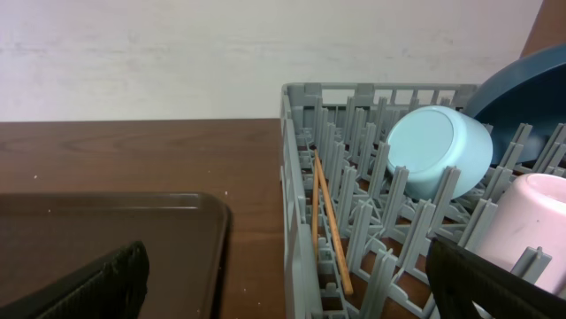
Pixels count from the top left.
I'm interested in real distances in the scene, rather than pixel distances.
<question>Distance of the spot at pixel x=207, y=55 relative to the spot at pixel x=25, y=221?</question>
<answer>I get 37.8 centimeters.</answer>
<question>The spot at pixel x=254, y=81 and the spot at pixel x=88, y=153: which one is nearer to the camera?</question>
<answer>The spot at pixel x=88, y=153 is closest.</answer>
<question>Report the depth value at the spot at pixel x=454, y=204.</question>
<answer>Approximately 35.0 centimeters.</answer>
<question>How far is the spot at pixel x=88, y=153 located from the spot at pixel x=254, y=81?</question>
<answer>The distance is about 32.3 centimeters.</answer>
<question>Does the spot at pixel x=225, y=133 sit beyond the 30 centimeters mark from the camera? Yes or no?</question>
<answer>yes</answer>
